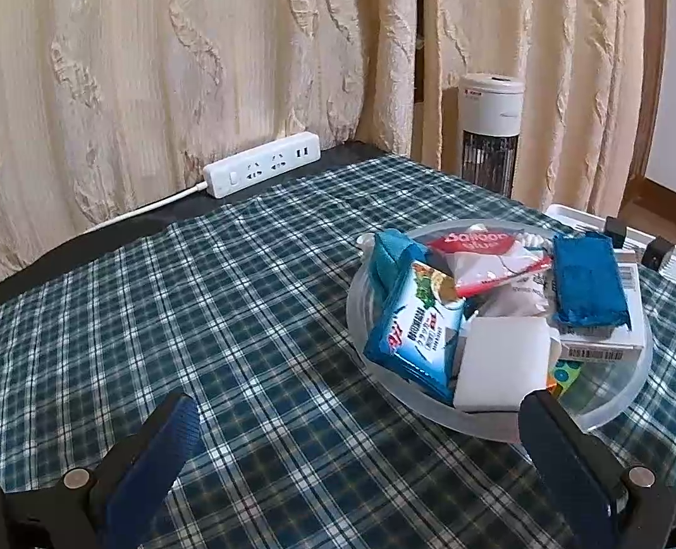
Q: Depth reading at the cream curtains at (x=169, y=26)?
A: ~392 millimetres
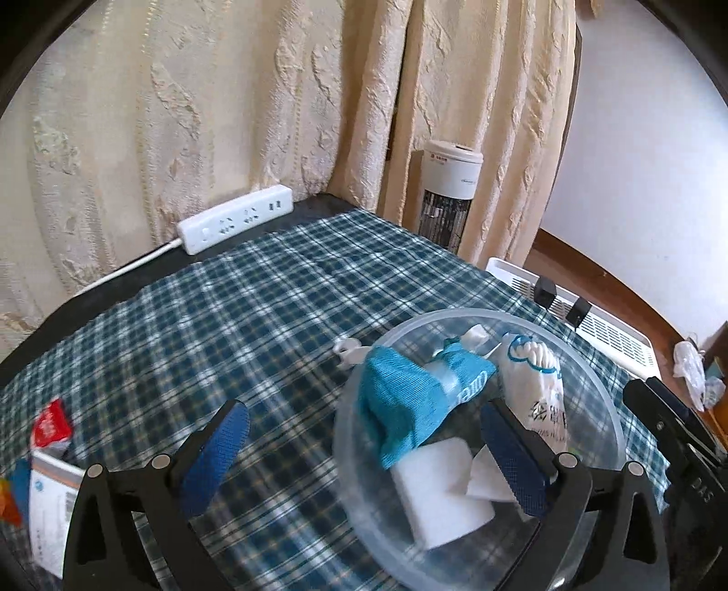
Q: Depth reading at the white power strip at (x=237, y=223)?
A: ~358 millimetres
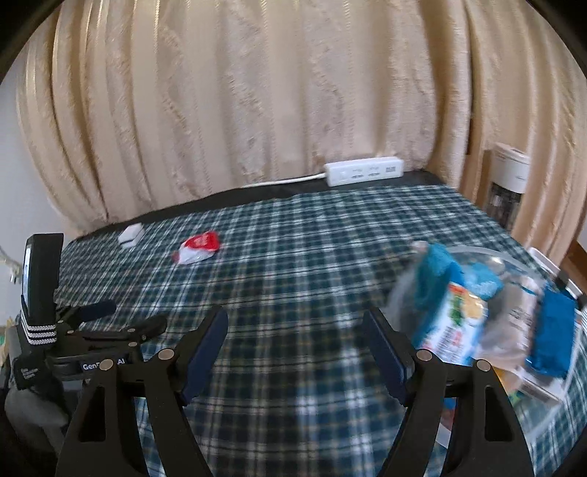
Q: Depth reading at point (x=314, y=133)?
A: ~434 millimetres
